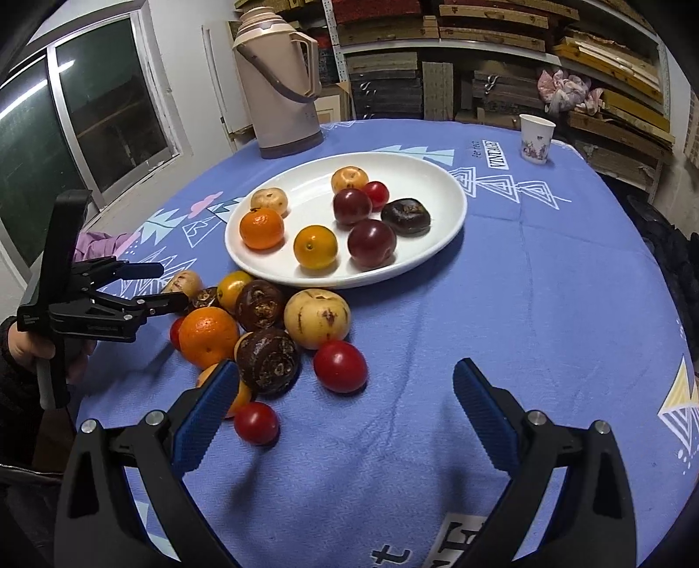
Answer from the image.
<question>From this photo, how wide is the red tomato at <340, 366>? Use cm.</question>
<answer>3.0 cm.</answer>
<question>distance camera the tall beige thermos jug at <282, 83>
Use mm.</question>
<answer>406 mm.</answer>
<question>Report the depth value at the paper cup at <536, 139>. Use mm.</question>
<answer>328 mm.</answer>
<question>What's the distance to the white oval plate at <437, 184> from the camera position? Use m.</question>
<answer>0.283 m.</answer>
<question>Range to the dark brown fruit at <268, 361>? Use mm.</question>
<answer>150 mm.</answer>
